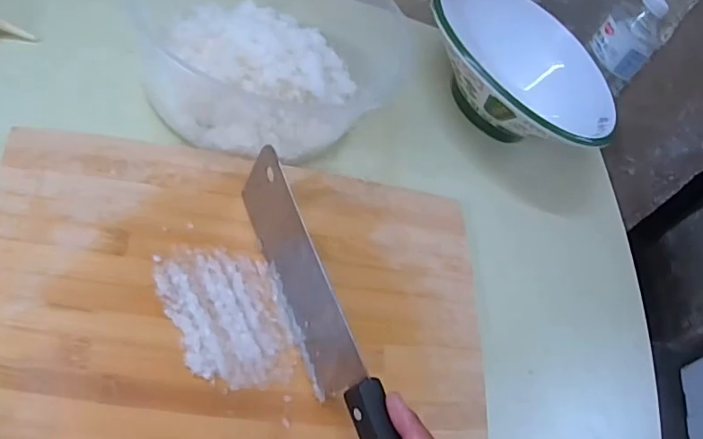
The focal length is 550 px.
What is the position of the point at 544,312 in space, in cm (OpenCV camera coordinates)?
(18.3, 8.0, 48.6)

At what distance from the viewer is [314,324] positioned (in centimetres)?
33.3

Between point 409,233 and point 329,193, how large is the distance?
0.071 metres

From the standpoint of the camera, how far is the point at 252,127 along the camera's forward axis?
0.416 meters

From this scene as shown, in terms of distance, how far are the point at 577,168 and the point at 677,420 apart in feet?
4.621

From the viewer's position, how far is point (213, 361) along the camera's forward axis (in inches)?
12.70

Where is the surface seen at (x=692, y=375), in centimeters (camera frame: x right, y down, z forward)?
(126.3, 49.6, 164.6)

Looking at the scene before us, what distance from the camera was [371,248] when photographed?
42.3 centimetres

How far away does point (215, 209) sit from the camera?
386mm

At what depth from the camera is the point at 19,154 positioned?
1.117 feet

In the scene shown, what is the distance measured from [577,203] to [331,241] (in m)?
0.330

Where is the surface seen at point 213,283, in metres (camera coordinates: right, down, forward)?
(-0.089, 0.041, 0.349)

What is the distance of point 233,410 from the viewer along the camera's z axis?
1.042 feet

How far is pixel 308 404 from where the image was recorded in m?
0.338

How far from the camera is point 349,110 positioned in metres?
0.471
